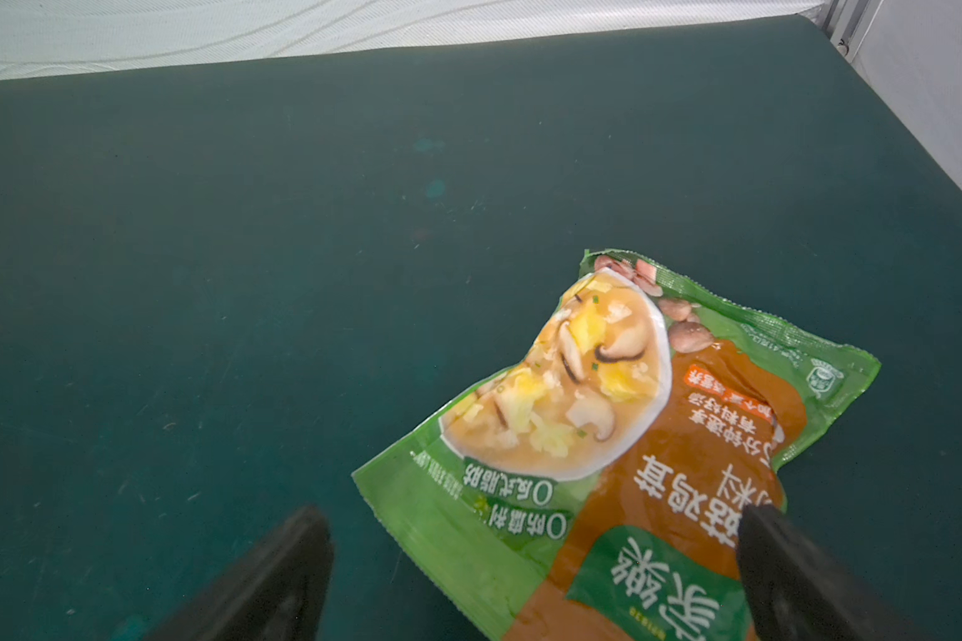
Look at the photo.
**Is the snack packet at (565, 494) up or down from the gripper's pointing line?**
Down.

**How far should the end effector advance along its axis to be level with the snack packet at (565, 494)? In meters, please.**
Roughly 0.034 meters.

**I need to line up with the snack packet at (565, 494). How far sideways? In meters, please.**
0.011 meters right.

